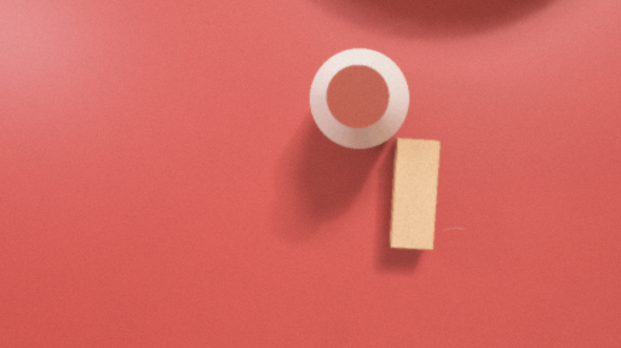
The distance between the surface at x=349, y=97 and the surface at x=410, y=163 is 9.1 cm.
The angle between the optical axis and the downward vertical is 7°.
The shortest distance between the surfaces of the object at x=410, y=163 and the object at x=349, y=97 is 0.5 cm.
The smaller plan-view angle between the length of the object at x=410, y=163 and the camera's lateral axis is 87°.
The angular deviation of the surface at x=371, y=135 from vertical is 31°.
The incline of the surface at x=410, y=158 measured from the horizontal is 0°.
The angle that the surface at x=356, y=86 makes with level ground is 0°.
